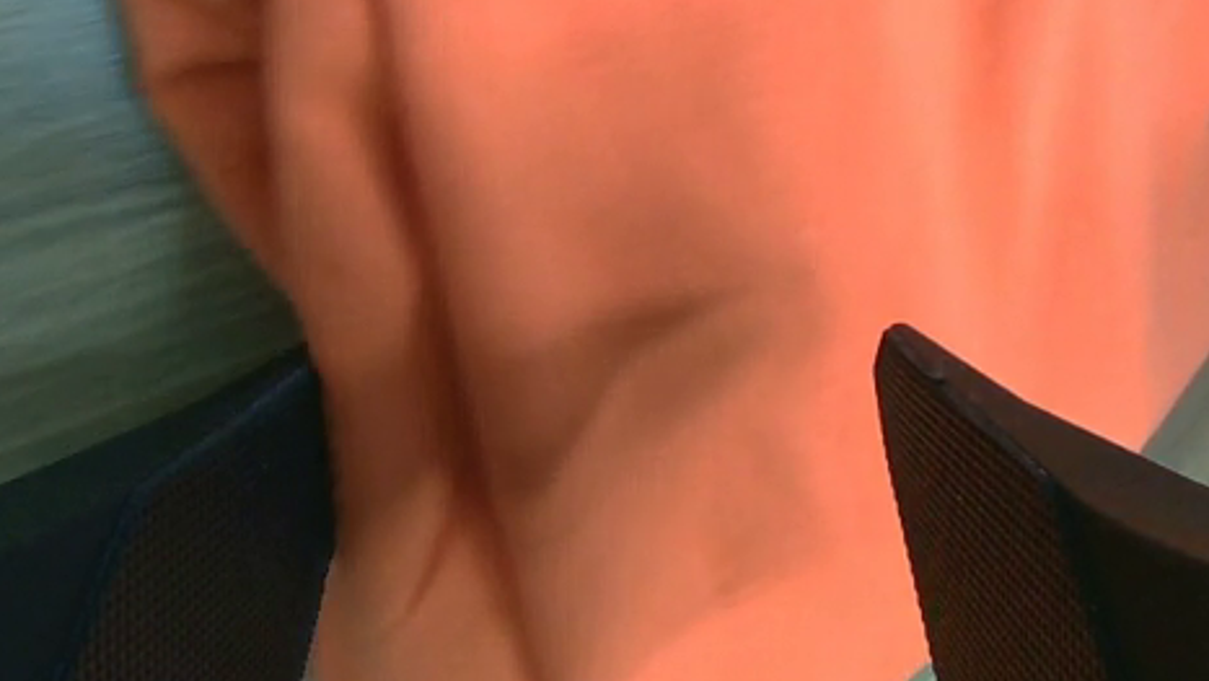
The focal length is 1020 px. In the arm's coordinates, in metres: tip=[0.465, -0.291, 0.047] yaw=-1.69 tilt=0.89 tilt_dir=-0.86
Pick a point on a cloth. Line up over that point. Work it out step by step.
Cloth: pixel (705, 102)
Going straight down, the gripper lands at: (613, 347)
Gap right in the picture ~ 0.015 m
Gap up in the picture ~ 0.035 m
Picture right, in the arm's axes = (cos(yaw), sin(yaw)) = (cos(-1.69), sin(-1.69)) = (-0.119, -0.993)
Picture up, in the arm's axes = (-sin(yaw), cos(yaw)) = (0.993, -0.119)
Move = gap right * picture right + gap up * picture up = 0.015 * (-0.119, -0.993) + 0.035 * (0.993, -0.119) = (0.033, -0.019) m
Target = tip + move = (0.465, -0.291) + (0.033, -0.019) = (0.498, -0.310) m
Distance to move = sqrt(0.033**2 + (-0.019)**2) = 0.038 m
Already lined up (within 0.02 m)? 0.038 >= 0.02, so no
